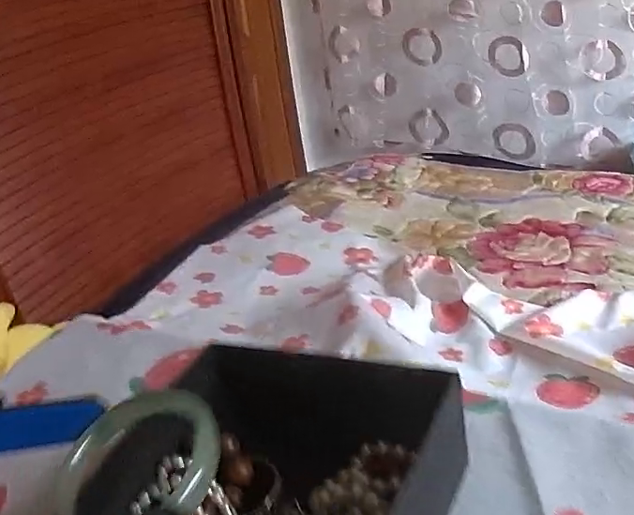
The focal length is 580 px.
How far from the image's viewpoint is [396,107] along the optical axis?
2189 millimetres

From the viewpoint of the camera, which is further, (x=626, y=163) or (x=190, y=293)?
(x=626, y=163)

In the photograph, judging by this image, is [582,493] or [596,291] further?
[596,291]

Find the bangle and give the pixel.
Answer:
(141, 453)

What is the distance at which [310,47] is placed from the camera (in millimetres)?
2257

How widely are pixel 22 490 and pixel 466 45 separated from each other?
6.482 ft

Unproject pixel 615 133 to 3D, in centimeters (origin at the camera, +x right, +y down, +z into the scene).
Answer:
(98.0, -47.5, 177.8)

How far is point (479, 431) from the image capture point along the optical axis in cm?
25.6

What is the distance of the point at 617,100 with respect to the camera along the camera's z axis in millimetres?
1728

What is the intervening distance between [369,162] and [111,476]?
4.308ft

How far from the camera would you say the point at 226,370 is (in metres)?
0.273

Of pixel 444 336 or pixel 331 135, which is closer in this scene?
pixel 444 336

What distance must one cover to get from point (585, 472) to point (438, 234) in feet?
3.037

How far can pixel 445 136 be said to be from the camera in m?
2.132

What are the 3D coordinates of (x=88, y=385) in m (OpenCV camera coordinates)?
(-0.168, 0.080, 0.388)

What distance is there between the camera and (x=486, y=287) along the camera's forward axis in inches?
33.66

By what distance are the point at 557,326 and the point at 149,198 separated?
33.15 inches

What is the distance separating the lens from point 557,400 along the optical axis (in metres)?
0.625
